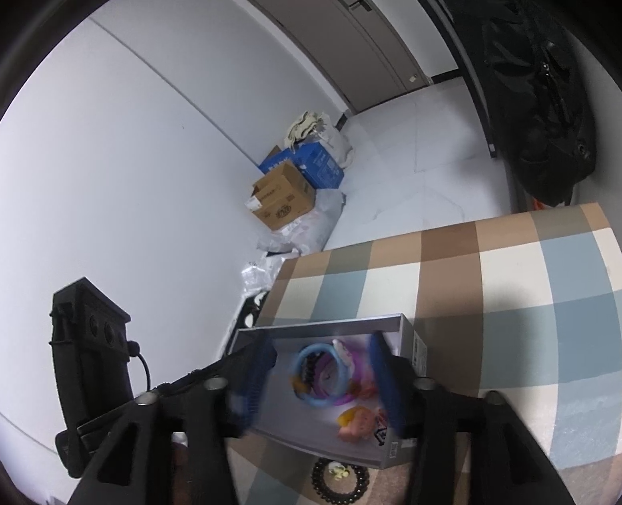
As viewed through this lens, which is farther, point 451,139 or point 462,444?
point 451,139

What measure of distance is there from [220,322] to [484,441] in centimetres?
112.3

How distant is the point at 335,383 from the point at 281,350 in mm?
87

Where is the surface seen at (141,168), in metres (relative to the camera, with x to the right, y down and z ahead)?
(-0.731, -0.379, 0.835)

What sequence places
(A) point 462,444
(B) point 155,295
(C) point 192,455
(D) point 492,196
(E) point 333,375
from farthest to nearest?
(B) point 155,295 > (D) point 492,196 > (E) point 333,375 > (A) point 462,444 > (C) point 192,455

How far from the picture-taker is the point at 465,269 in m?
0.193

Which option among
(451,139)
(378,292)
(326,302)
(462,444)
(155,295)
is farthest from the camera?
(451,139)

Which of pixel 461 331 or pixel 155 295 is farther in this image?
pixel 155 295

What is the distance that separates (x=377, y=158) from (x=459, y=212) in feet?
2.417

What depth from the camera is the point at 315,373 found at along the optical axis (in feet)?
0.657

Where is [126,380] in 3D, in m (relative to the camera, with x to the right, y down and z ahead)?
(-0.146, 0.095, 0.133)

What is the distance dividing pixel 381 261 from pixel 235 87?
5.125ft

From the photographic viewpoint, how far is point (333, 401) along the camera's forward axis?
0.173 m

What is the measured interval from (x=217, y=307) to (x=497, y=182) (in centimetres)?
126.5

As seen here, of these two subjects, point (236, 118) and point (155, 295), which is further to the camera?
point (236, 118)

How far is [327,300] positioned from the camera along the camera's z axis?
0.285 m

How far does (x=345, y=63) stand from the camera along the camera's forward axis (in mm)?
1769

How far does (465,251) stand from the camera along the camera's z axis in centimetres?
20.3

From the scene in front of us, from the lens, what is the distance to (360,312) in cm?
24.4

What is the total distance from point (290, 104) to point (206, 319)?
5.188 feet

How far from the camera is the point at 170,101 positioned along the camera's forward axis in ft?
3.069

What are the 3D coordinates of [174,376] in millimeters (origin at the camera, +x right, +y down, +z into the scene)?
(-578, 499, 816)

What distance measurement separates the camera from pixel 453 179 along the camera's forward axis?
2.800 feet
